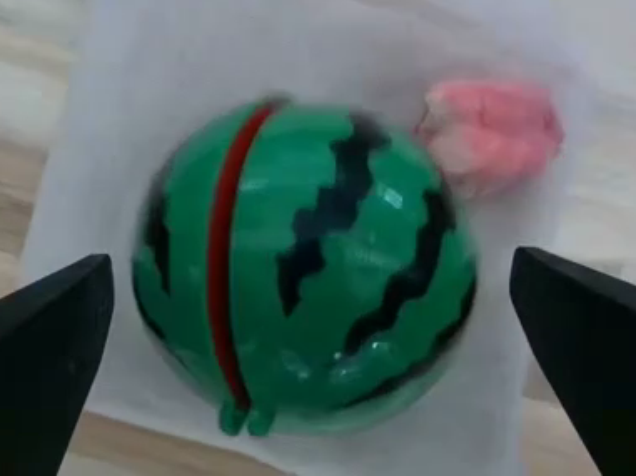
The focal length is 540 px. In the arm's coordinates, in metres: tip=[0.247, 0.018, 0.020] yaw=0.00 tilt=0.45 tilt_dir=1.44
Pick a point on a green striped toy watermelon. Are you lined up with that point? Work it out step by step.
Green striped toy watermelon: at (297, 268)
Going straight down, the gripper lands at: (310, 274)
Error right in the picture ~ -0.006 m
Error up in the picture ~ 0.003 m
Picture right, in the arm's axes = (cos(yaw), sin(yaw)) = (cos(0.00), sin(0.00)) = (1.000, 0.000)
Picture up, in the arm's axes = (-sin(yaw), cos(yaw)) = (0.000, 1.000)
Move = error right * picture right + error up * picture up = -0.006 * (1.000, 0.000) + 0.003 * (0.000, 1.000) = (-0.006, 0.003) m
Goal = tip + move = (0.247, 0.018) + (-0.006, 0.003) = (0.241, 0.021) m
Length of the move = sqrt((-0.006)**2 + 0.003**2) = 0.007 m
Lined up (within 0.02 m)? 0.007 < 0.02, so yes
